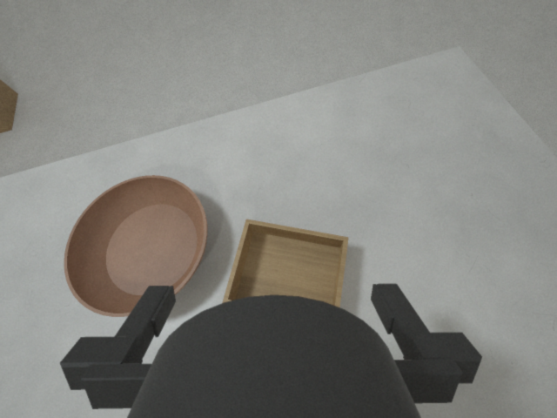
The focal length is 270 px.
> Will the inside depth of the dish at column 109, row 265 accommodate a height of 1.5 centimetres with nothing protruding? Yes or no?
yes
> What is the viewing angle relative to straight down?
24 deg
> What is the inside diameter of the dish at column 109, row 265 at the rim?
12.0 centimetres
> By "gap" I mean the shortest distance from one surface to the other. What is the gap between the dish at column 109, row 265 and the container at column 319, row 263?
2.7 centimetres
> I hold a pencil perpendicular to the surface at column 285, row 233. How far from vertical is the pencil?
88 deg
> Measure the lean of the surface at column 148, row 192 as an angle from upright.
36 deg
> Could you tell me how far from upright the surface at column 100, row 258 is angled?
43 deg
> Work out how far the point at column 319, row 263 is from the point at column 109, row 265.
19.5 centimetres
